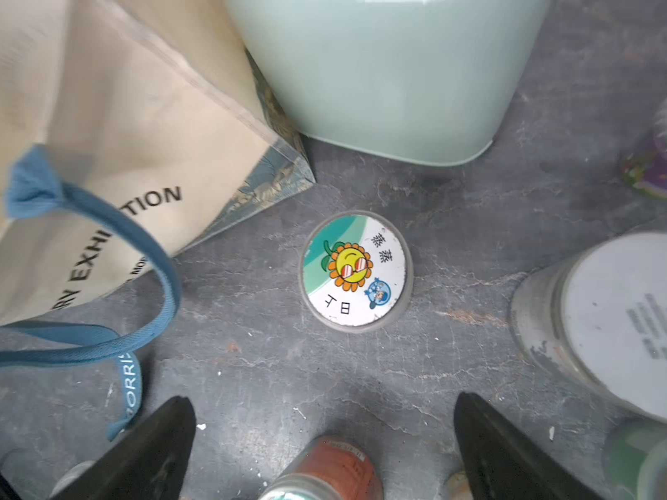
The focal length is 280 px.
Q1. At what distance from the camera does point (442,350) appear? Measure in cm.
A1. ~25.0 cm

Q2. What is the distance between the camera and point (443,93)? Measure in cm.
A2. ~18.9 cm

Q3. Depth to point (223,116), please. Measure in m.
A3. ~0.192 m

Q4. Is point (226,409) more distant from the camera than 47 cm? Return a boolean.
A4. false

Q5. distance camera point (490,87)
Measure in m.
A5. ~0.185 m

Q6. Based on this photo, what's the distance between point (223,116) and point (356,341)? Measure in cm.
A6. ~21.2 cm

